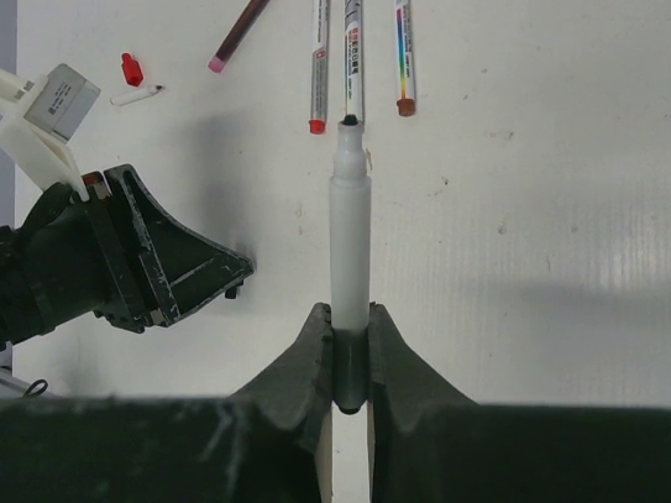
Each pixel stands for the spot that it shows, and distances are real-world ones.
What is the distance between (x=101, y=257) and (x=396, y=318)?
174 millimetres

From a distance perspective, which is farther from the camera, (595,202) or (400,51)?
(400,51)

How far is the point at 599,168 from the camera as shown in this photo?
0.22 m

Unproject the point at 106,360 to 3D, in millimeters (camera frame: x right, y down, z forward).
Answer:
(-243, 116, 519)

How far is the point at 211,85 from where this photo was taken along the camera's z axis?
411mm

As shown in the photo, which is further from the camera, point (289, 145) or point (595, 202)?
point (289, 145)

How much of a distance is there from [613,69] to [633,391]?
0.488ft

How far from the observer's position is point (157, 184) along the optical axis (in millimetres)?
461

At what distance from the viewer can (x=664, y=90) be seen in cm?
20.5

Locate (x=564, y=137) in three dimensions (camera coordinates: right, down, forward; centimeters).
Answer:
(11.3, -5.6, 23.2)

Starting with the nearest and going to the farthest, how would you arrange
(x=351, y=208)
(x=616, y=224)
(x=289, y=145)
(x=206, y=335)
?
(x=351, y=208) → (x=616, y=224) → (x=289, y=145) → (x=206, y=335)

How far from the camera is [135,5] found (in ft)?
1.62

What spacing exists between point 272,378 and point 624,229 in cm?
19.5

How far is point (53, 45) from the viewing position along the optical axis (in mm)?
619

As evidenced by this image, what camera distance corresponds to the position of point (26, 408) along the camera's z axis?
0.115ft

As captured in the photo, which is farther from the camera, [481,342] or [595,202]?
[481,342]

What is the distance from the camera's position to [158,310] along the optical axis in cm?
29.6

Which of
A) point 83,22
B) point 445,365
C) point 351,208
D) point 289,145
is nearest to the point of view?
point 351,208

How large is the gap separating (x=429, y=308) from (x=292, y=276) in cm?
11.1

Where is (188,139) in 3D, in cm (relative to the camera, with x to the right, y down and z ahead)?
(-12.9, -9.9, 43.0)

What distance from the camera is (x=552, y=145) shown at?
235 mm

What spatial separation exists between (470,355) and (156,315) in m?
0.19

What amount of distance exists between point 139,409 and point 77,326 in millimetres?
606
